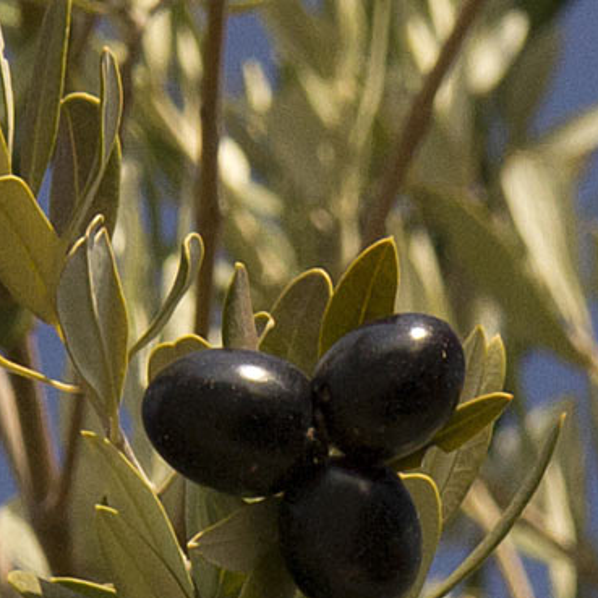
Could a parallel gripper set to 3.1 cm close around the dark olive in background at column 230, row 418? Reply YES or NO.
YES

